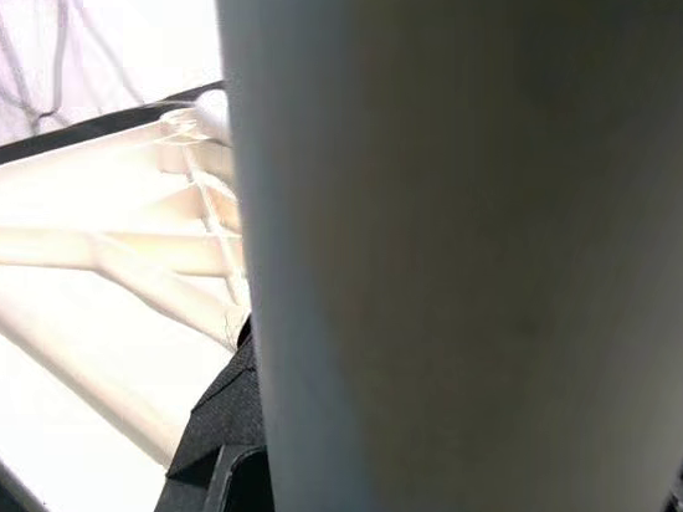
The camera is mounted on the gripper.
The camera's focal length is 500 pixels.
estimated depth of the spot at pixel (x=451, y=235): 4.3 centimeters.
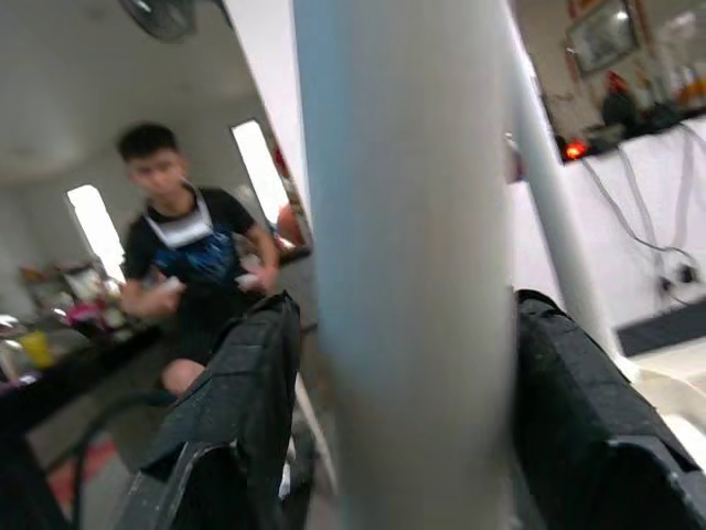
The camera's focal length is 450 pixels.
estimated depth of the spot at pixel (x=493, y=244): 7.1 centimeters.
